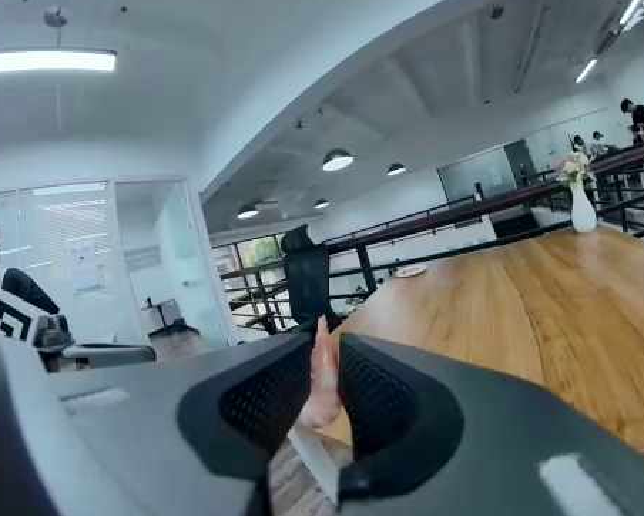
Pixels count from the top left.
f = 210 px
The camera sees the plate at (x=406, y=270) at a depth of 1054 mm.
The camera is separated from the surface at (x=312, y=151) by 5314 mm.
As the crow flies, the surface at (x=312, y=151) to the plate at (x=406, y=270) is 5203 mm.
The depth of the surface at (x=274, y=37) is 1384 mm.
